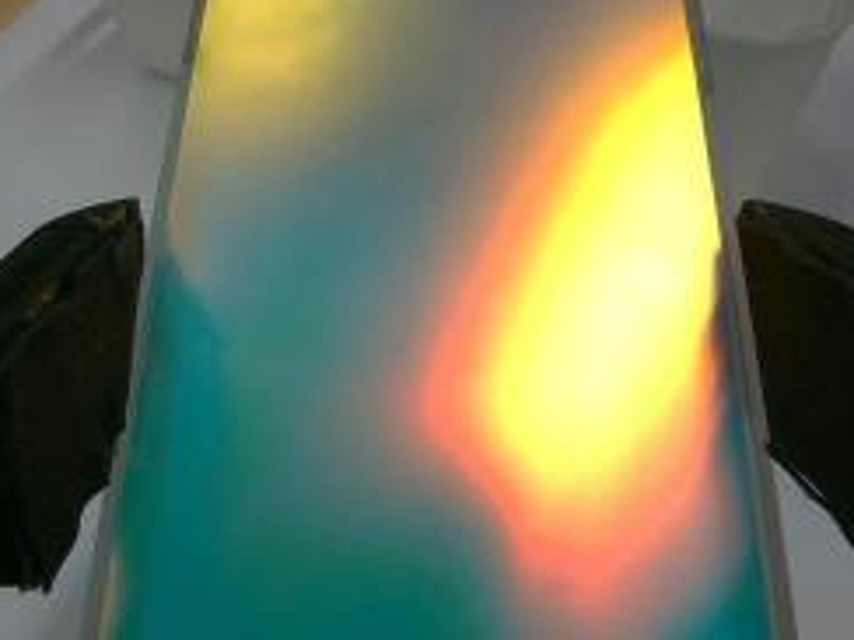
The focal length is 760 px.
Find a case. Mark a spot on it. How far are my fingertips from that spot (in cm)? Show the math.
Where the fingertips would meet: pixel (428, 271), depth: about 11.4 cm
Case: pixel (446, 236), depth: about 8.5 cm
Ahead = object depth - fingertip depth = 8.5 - 11.4 = -2.9 cm
Right of the fingertips: about 0.0 cm
Down from the fingertips: about -0.6 cm
Straight-line distance = sqrt(ahead^2 + right^2 + down^2) = sqrt((-2.9)^2 + 0.0^2 + (-0.6)^2) = 3.0 cm
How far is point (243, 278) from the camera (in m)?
0.08
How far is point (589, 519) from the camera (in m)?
0.07
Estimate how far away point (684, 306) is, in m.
0.08
